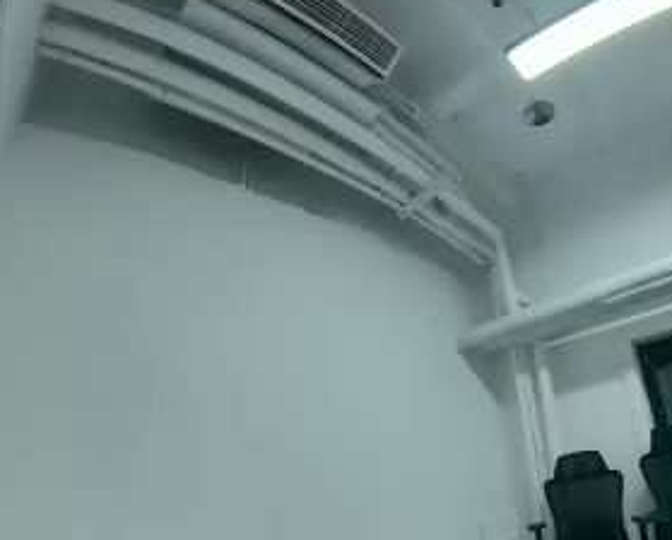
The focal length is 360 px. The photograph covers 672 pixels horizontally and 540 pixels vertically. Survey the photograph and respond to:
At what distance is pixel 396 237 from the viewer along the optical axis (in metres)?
2.73

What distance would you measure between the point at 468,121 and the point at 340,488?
252.7 cm

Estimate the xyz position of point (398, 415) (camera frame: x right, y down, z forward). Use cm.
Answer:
(33.4, 82.8, 195.5)

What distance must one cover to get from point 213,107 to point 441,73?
1.29 m

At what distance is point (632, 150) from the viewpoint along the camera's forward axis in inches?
90.26

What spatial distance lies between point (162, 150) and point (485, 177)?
208.1cm

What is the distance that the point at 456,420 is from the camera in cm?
221.5

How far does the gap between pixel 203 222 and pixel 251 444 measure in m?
1.05

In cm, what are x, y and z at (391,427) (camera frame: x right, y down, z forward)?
(27.9, 86.9, 188.2)

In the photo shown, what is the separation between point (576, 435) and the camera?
198.2 centimetres

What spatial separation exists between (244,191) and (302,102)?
0.56 meters

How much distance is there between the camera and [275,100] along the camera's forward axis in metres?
1.84

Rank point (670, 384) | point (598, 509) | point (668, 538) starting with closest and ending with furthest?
1. point (668, 538)
2. point (598, 509)
3. point (670, 384)

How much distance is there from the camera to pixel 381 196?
2.33 meters

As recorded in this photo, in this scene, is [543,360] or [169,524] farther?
[543,360]

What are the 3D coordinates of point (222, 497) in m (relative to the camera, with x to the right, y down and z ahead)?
(-0.497, 0.843, 1.270)

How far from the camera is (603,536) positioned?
4.254ft

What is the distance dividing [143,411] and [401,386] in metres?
1.38

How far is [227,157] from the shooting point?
2.12 m

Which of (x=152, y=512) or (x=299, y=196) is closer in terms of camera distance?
(x=152, y=512)

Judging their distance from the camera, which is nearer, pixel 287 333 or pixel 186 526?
pixel 186 526

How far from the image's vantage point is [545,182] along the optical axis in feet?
9.29

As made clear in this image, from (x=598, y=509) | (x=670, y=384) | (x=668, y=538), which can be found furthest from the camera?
(x=670, y=384)
